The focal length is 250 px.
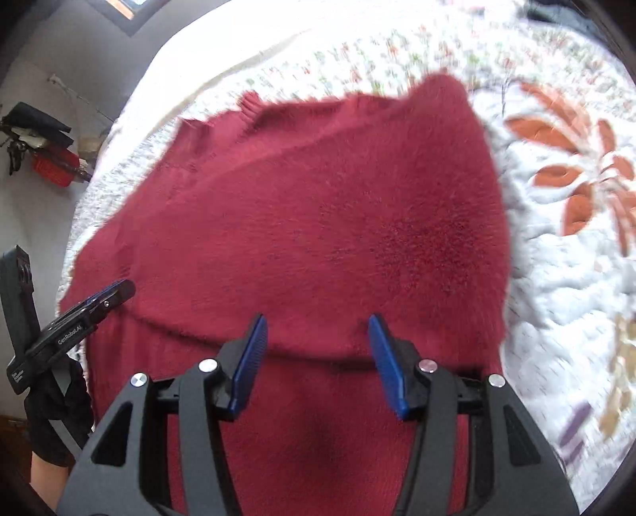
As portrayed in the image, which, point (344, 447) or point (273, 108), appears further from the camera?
point (273, 108)

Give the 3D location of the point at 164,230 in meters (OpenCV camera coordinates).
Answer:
(-0.151, -0.030, 0.206)

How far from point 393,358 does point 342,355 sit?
43mm

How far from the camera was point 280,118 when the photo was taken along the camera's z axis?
189 mm

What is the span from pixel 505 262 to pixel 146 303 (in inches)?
10.71

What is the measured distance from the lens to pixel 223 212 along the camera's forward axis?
17.9cm

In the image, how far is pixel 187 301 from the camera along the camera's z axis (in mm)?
169

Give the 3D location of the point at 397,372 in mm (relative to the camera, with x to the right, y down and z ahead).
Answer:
(27, 38, 74)

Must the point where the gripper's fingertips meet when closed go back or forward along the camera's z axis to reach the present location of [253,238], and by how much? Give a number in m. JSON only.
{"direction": "forward", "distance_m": 0.031}

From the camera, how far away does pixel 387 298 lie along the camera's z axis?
0.389 feet

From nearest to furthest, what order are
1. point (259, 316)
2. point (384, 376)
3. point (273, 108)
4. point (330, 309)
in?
point (384, 376)
point (259, 316)
point (330, 309)
point (273, 108)

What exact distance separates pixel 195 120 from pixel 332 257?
0.901 ft

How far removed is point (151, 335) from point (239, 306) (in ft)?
0.363

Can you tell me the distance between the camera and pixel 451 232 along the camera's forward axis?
0.346 feet

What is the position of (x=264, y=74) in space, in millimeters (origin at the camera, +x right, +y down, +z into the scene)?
(-72, -247, 248)

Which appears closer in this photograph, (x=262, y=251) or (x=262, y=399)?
(x=262, y=399)

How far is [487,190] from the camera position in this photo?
0.097 meters

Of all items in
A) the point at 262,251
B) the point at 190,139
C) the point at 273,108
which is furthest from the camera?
the point at 190,139

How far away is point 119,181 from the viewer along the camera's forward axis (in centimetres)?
34.6

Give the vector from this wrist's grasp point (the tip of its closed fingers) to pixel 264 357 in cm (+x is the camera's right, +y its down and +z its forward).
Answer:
(-3.3, 2.1, 0.6)

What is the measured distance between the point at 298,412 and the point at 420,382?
82 mm

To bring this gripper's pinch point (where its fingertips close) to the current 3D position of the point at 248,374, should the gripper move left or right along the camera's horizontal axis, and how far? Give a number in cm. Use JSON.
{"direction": "left", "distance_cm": 2.7}

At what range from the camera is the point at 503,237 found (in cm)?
9.2

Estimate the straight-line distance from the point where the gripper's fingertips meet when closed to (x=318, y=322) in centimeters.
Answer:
0.4

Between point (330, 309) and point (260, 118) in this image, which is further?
point (260, 118)

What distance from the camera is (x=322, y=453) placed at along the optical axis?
4.27 inches

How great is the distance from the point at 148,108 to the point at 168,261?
1.883 ft
